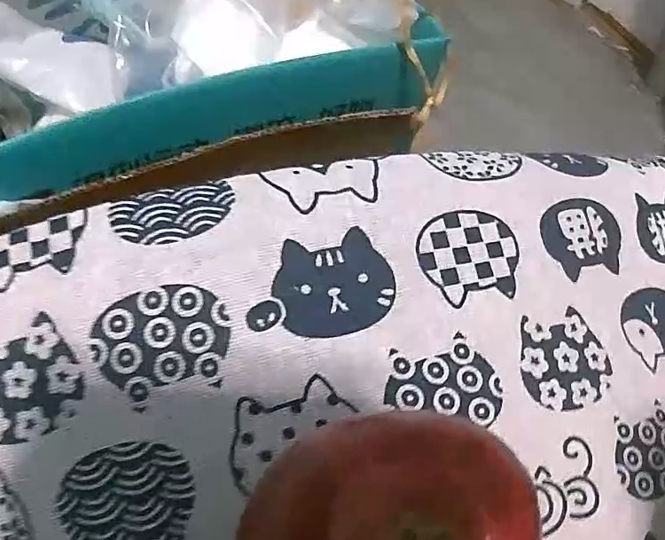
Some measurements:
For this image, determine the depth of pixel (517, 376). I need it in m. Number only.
0.174
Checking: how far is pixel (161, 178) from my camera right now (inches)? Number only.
11.7
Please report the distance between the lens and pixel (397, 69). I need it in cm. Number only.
31.7
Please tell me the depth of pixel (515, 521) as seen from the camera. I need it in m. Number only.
0.093
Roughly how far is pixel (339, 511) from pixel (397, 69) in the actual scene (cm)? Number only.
28.4
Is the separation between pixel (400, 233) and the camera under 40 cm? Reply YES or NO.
YES
